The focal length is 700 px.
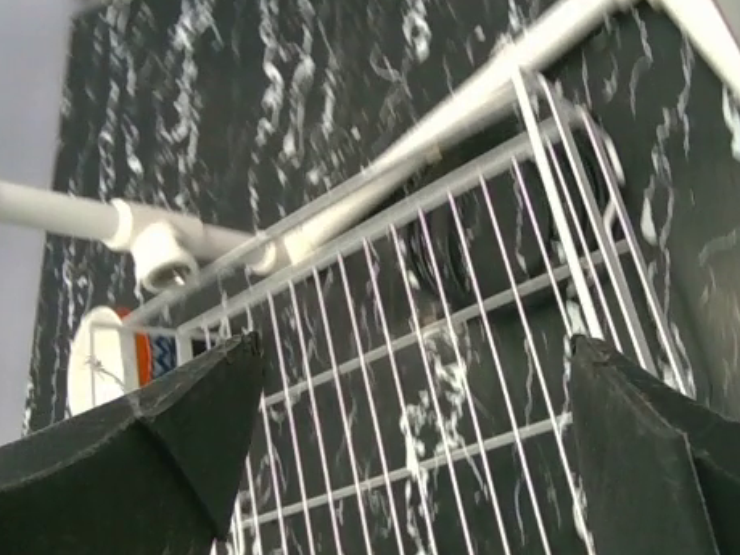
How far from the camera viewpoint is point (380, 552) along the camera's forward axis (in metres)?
0.528

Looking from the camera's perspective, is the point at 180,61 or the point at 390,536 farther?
the point at 180,61

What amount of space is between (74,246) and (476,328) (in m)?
0.565

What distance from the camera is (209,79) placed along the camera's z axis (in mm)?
749

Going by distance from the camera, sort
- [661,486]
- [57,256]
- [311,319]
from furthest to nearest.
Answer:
[57,256], [311,319], [661,486]

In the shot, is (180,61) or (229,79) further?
(180,61)

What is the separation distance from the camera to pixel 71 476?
3.13 inches

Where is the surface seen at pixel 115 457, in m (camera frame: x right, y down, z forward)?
(-0.031, 0.022, 0.088)

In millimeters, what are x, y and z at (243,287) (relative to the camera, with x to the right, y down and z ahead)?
(-115, 9, 668)

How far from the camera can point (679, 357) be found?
40.7cm

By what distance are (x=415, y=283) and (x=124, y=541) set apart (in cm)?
45.7

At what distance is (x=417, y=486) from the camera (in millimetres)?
514

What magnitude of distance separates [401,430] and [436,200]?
0.177 m

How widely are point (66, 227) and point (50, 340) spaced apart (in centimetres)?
45.6

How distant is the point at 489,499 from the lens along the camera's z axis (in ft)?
1.561

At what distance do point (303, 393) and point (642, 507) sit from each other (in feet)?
1.705

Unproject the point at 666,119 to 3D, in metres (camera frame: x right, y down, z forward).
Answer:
(0.193, -0.102, 0.433)

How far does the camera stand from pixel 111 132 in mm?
853

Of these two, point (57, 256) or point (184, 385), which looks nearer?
point (184, 385)

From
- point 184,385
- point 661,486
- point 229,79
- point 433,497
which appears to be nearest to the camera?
point 661,486

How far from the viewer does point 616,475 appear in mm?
106

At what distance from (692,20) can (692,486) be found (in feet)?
1.349

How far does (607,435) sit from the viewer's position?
4.39 inches
